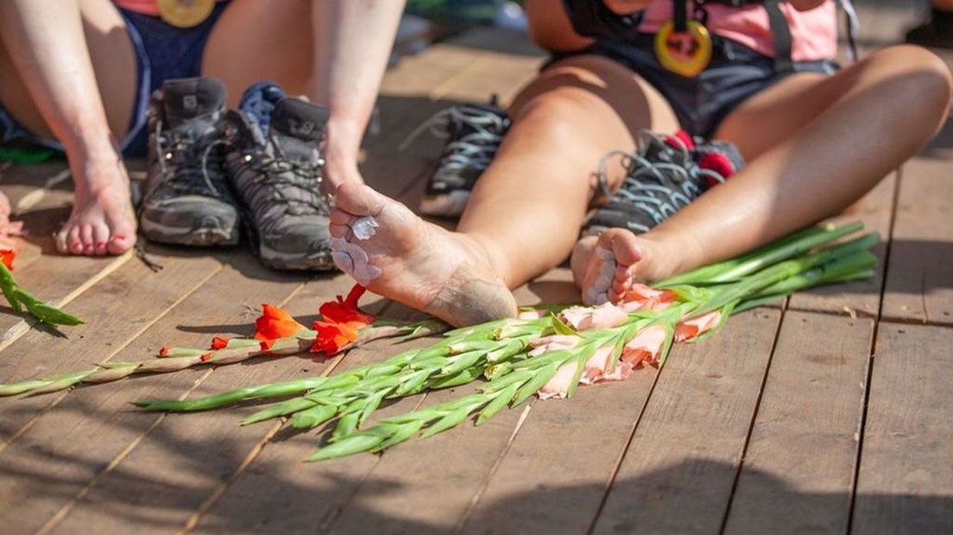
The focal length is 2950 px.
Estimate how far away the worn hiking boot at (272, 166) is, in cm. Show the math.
Edge pixels: (273, 83), (281, 269)
True span ~ 22.2 cm
Span in pixels = sqrt((281 - 273)**2 + (269 - 83)**2) = 186 px
Distance = focal length * true span / span in pixels = 2950 * 22.2 / 186 = 352.1 cm
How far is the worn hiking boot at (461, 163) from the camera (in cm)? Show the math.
Edge pixels: (399, 149), (508, 115)
True span ~ 14.2 cm
Span in pixels = sqrt((508 - 399)**2 + (149 - 115)**2) = 114 px
Distance = focal length * true span / span in pixels = 2950 * 14.2 / 114 = 367.5 cm
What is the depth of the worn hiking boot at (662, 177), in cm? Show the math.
Edge pixels: (582, 237), (725, 142)
True span ~ 20.9 cm
Span in pixels = sqrt((725 - 582)**2 + (237 - 142)**2) = 172 px
Distance = focal length * true span / span in pixels = 2950 * 20.9 / 172 = 358.5 cm
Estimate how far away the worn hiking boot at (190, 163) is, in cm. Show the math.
Edge pixels: (190, 78), (189, 246)
True span ~ 20.3 cm
Span in pixels = sqrt((190 - 189)**2 + (246 - 78)**2) = 168 px
Distance = focal length * true span / span in pixels = 2950 * 20.3 / 168 = 356.5 cm
